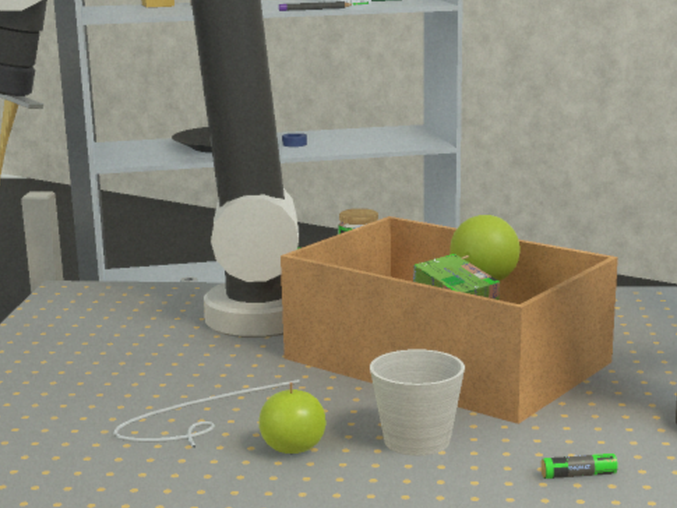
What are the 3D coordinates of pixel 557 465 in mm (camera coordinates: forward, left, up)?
(1081, -192, -185)

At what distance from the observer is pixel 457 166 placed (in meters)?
2.471

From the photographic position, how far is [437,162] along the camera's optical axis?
8.570 feet

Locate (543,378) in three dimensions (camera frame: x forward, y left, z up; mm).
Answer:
(1228, -204, -124)

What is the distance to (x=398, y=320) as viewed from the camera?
1265mm

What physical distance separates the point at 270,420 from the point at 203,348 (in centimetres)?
31.0

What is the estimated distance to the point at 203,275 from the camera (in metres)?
2.608

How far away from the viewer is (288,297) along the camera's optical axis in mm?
1355

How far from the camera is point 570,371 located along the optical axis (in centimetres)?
127.3

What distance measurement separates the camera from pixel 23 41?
4.513 ft

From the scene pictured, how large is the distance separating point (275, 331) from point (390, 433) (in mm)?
334

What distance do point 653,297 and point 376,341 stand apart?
44.6 centimetres

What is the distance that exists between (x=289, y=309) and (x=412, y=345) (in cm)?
16.4

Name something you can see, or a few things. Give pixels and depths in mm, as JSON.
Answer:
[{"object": "cup", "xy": [416, 406], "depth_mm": 1115}, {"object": "battery", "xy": [578, 465], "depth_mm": 1083}]

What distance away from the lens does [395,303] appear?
4.140 ft
